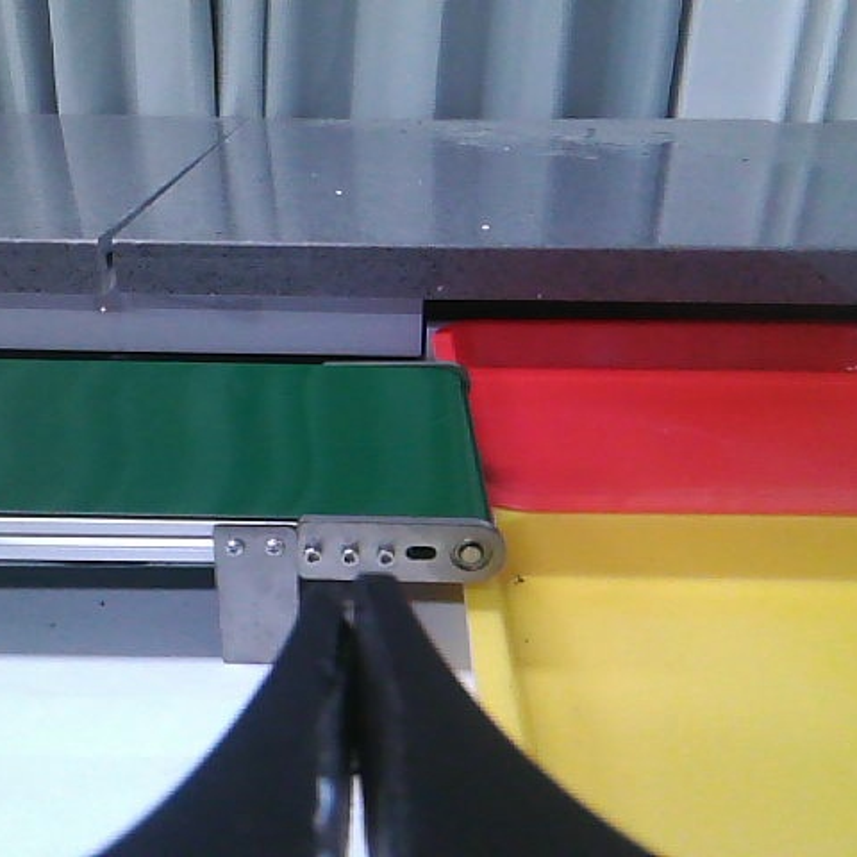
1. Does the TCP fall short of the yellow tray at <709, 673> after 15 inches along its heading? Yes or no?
no
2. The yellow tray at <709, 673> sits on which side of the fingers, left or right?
right
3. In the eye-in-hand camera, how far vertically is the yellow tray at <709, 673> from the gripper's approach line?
down by 6.1 inches
